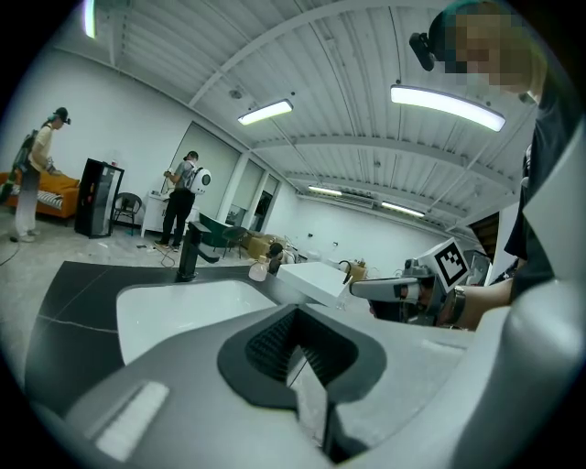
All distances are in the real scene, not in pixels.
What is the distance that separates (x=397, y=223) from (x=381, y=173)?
205.9 cm

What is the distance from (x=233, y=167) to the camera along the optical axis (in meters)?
3.436

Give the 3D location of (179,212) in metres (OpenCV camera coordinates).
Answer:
(-1.861, -0.362, 1.867)

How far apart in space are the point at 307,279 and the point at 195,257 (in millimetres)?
1202

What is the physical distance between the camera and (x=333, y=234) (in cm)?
464.0

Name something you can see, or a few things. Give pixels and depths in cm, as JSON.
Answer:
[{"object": "bottle", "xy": [259, 267], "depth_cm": 57.5}]

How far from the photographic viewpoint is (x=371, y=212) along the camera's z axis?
4.052 m

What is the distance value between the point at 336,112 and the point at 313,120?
0.470m

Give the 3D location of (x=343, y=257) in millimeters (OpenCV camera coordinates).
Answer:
(1652, 760, 4433)

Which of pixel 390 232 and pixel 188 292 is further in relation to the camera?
pixel 390 232

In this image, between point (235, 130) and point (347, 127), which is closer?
point (347, 127)

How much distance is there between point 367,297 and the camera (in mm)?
193

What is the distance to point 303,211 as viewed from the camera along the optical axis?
5.187 meters

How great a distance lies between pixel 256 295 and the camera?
49.0 centimetres

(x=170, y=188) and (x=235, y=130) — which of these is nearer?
(x=170, y=188)

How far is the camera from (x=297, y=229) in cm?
521.1

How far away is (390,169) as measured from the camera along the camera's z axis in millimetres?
2358

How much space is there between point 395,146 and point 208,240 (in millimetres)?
3983
